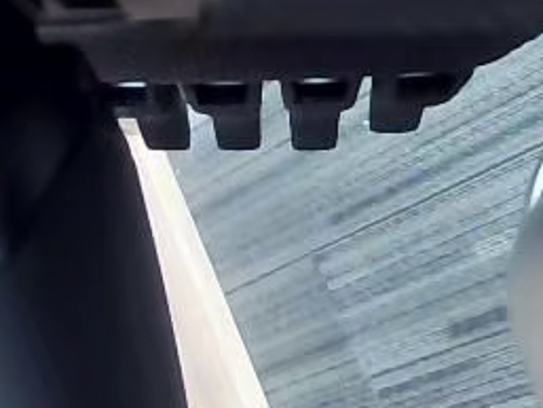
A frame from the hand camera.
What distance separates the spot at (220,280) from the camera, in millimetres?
704
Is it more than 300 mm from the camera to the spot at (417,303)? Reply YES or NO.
YES.
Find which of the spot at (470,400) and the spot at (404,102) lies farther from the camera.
spot at (470,400)
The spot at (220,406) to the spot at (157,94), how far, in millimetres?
602
